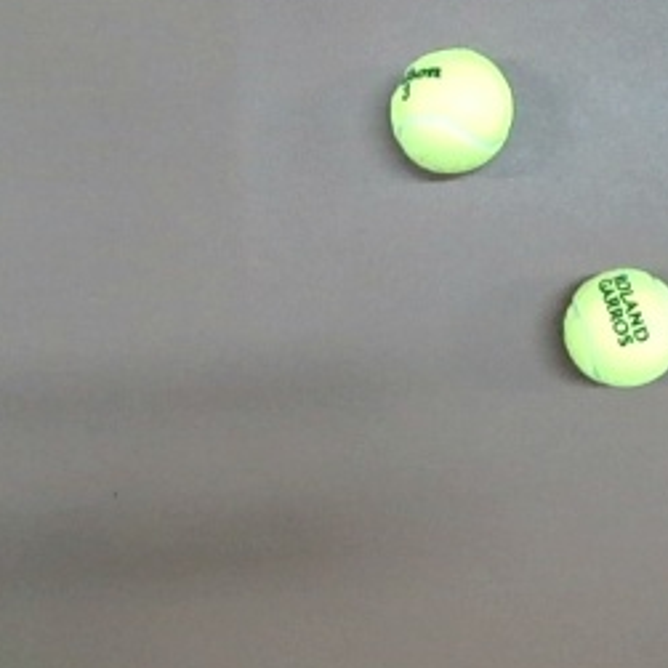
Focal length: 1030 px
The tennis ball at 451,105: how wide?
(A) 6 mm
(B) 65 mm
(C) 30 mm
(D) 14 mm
B
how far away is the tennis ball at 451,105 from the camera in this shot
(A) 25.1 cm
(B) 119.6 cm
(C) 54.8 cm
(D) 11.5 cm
C
